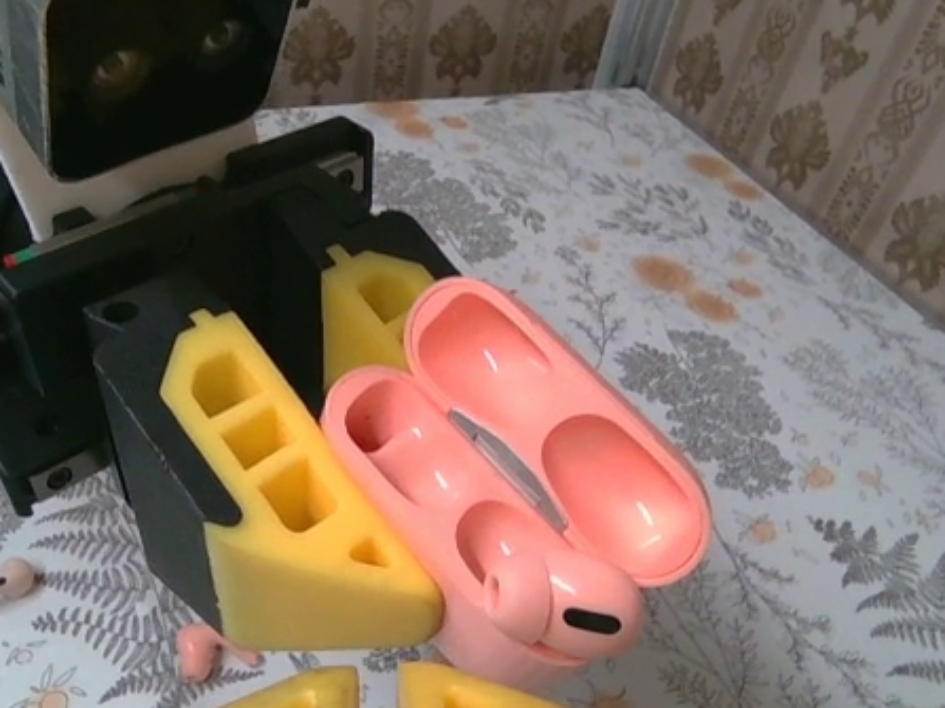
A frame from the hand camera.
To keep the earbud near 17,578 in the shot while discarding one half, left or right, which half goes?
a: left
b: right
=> b
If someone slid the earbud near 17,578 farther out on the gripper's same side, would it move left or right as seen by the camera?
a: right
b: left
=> b
